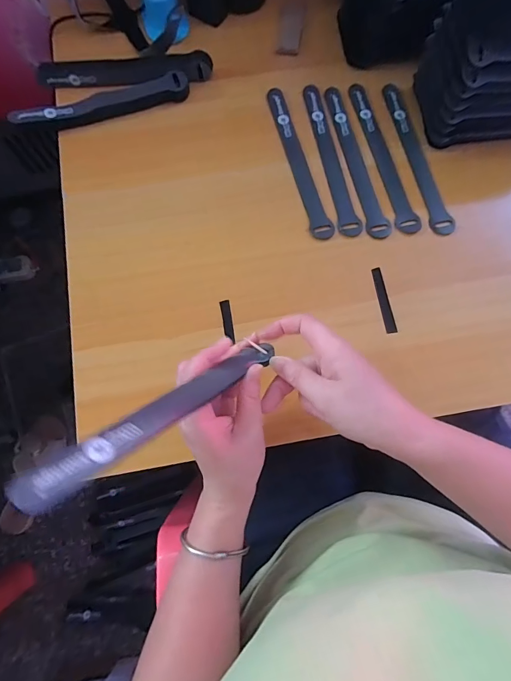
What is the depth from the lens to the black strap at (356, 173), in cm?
42.6
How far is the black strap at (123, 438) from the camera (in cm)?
24.0
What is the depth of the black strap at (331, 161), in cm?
42.7
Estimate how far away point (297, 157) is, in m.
0.424
